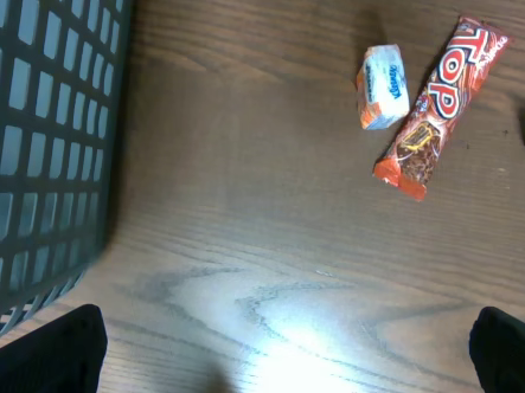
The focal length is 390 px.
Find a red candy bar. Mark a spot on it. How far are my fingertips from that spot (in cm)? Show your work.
Where the fingertips would meet: at (281, 328), depth ≈ 9.5 cm
Red candy bar: at (404, 167), depth ≈ 34.0 cm
Forward = object depth - fingertip depth = 34.0 - 9.5 = 24.5 cm
Right of the fingertips ≈ 10.6 cm
Down from the fingertips ≈ -5.6 cm
Total distance = √(forward² + right² + down²) = √(24.5² + 10.6² + (-5.6)²) = 27.3 cm
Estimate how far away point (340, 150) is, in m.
0.363
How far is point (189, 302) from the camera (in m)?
0.366
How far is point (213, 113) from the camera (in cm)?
36.8
